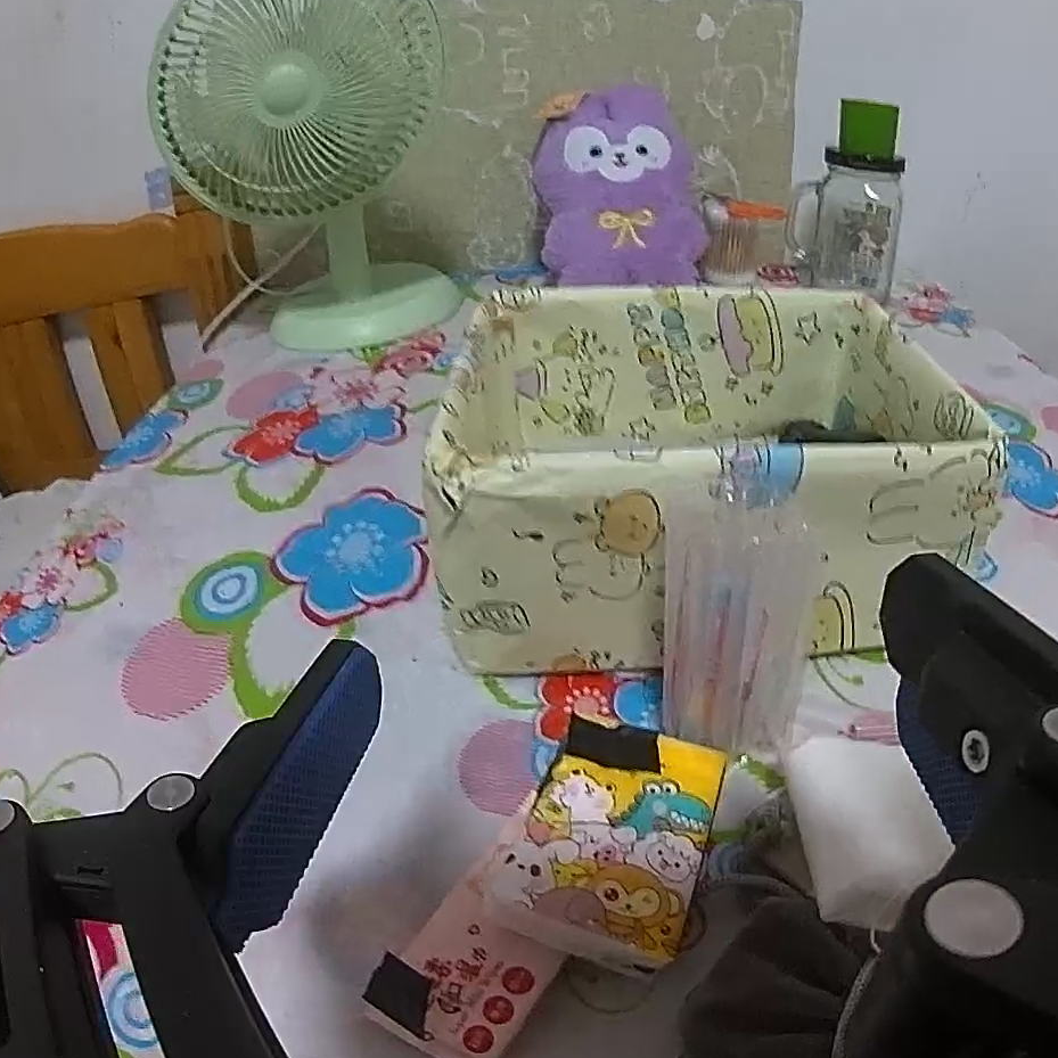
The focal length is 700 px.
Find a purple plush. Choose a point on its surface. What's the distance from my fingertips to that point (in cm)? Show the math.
Where the fingertips would meet: at (633, 638), depth ≈ 13.1 cm
Purple plush: at (612, 166), depth ≈ 54.9 cm
Ahead = object depth - fingertip depth = 54.9 - 13.1 = 41.8 cm
Right of the fingertips ≈ -1.8 cm
Down from the fingertips ≈ -27.5 cm
Straight-line distance = √(ahead² + right² + down²) = √(41.8² + (-1.8)² + (-27.5)²) = 50.1 cm
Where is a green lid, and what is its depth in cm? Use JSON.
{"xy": [870, 125], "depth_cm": 51.7}
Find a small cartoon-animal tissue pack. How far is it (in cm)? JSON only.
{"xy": [599, 871], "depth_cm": 15.9}
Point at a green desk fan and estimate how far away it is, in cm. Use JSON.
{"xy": [301, 64], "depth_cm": 36.2}
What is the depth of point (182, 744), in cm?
21.2
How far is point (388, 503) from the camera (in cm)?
34.6
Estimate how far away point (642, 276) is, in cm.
55.8
